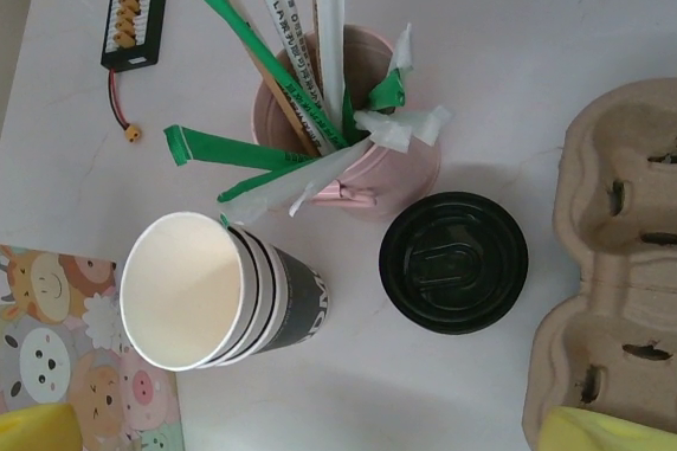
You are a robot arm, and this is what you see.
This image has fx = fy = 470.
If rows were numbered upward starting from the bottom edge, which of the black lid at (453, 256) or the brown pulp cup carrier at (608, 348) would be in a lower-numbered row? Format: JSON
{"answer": "the brown pulp cup carrier"}
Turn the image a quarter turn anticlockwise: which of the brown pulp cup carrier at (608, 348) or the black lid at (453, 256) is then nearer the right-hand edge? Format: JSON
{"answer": "the brown pulp cup carrier"}
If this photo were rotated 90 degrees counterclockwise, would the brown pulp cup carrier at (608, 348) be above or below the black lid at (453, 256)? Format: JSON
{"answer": "above"}
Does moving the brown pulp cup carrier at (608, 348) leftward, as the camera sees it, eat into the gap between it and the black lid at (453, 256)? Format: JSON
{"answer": "yes"}
